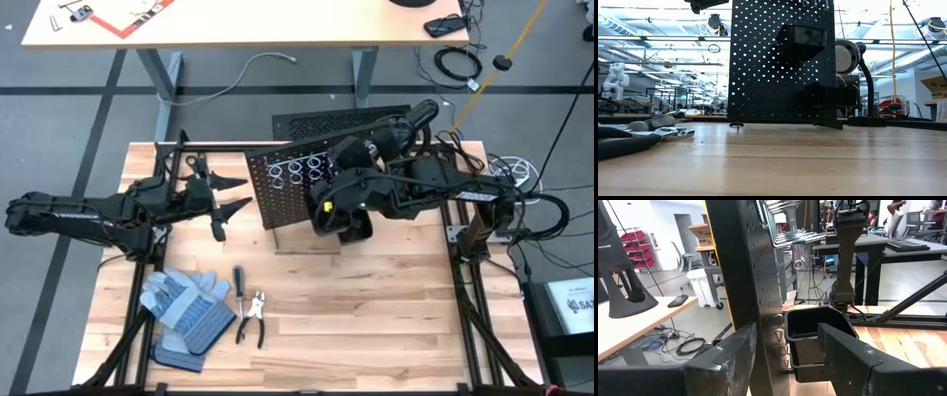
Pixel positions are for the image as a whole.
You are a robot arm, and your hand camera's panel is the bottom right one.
The horizontal offset in the image from the tool tip to the peg board at column 742, row 282 is 38 mm left.
In the gripper's forward direction, the gap from the tips to the peg board at column 742, row 282 measures 56 mm.
In end-effector coordinates, the vertical delta from the gripper's pointing axis to the peg board at column 742, row 282 is 17 mm up.
